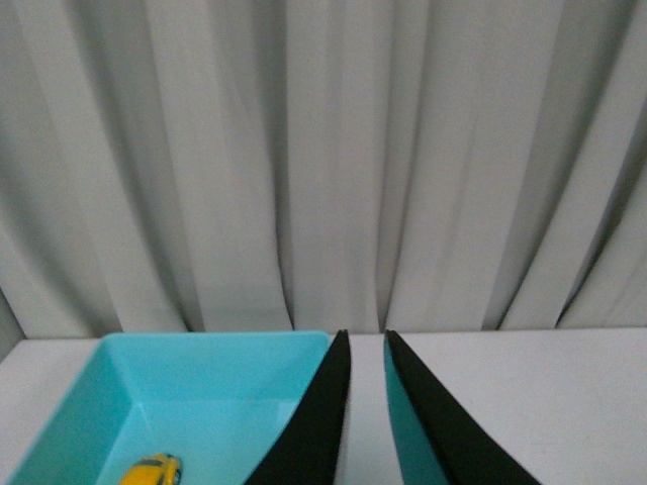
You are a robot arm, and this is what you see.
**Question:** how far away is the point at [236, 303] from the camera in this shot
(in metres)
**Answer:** approximately 0.517 m

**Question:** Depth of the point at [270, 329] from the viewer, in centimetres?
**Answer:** approximately 54.6 cm

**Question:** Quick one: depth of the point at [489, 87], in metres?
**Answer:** approximately 0.366 m

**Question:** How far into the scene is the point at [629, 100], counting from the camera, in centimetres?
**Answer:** approximately 38.0 cm

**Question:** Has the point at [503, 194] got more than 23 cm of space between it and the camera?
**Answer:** yes

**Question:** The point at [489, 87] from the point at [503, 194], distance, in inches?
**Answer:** approximately 4.7 in

